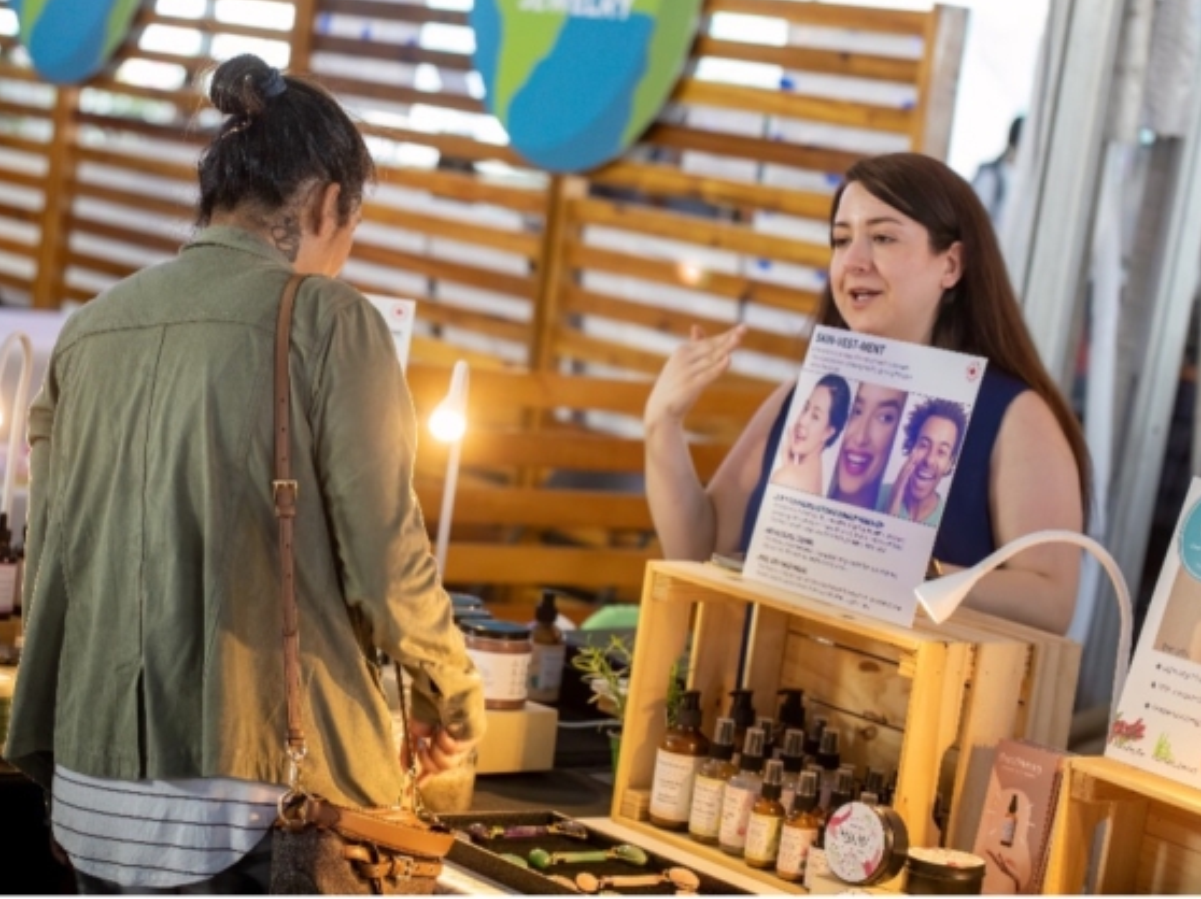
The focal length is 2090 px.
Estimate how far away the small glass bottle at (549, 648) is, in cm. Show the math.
Edges: (552, 592), (544, 704)
True size: about 19.3 cm
Apparent size = sqrt((552 - 544)^2 + (704 - 592)^2) = 112 px
Depth = focal length * true size / apparent size = 2090 * 19.3 / 112 = 360.2 cm
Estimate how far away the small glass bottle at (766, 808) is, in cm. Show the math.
Edges: (777, 759), (755, 868)
True size: about 14.4 cm
Apparent size = sqrt((777 - 755)^2 + (868 - 759)^2) = 111 px
Depth = focal length * true size / apparent size = 2090 * 14.4 / 111 = 271.1 cm
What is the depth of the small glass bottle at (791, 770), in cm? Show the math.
Edges: (785, 729), (787, 810)
True size: about 10.8 cm
Apparent size = sqrt((787 - 785)^2 + (810 - 729)^2) = 81 px
Depth = focal length * true size / apparent size = 2090 * 10.8 / 81 = 278.7 cm
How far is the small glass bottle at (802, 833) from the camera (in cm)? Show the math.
Edges: (817, 774), (781, 878)
True size: about 14.1 cm
Apparent size = sqrt((817 - 781)^2 + (878 - 774)^2) = 110 px
Depth = focal length * true size / apparent size = 2090 * 14.1 / 110 = 267.9 cm
